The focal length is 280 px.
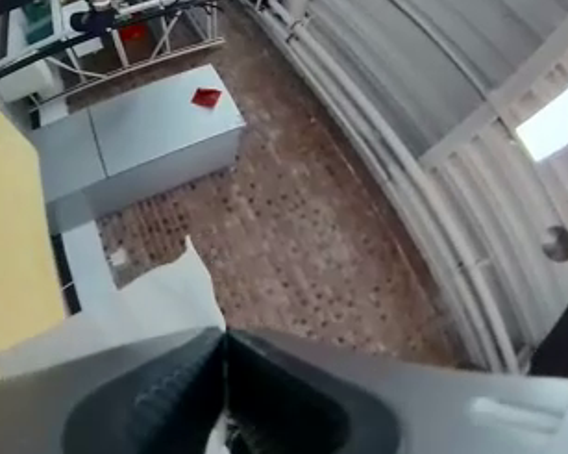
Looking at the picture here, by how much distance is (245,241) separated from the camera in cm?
195.4

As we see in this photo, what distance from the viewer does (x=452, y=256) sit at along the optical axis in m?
1.981

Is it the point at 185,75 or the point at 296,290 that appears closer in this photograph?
the point at 185,75

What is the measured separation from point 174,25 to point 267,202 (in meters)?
2.152

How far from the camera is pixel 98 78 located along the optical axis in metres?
1.900

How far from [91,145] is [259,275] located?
1.356m

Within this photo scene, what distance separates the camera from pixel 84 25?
100.4cm

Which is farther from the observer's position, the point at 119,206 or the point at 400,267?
the point at 400,267

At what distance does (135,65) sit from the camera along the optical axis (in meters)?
2.008

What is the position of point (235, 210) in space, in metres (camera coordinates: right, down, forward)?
(-0.343, -0.118, 1.995)

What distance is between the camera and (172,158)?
146.6cm

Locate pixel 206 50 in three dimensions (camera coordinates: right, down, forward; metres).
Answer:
(-0.703, -1.726, 2.322)

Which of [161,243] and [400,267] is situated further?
[400,267]

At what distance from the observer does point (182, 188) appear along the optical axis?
6.354 feet

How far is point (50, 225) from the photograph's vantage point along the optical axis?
139.2cm

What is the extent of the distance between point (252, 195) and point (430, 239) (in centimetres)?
137.4

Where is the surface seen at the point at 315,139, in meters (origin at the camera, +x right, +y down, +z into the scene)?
(0.281, -0.727, 2.316)

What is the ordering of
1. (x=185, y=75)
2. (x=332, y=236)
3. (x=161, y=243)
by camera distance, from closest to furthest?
(x=185, y=75), (x=161, y=243), (x=332, y=236)

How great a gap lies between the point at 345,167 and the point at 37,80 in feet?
8.356

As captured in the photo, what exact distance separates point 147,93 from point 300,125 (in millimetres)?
1332

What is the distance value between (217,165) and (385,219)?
1.388 metres

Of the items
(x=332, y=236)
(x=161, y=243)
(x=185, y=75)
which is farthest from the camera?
(x=332, y=236)

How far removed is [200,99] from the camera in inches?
58.37
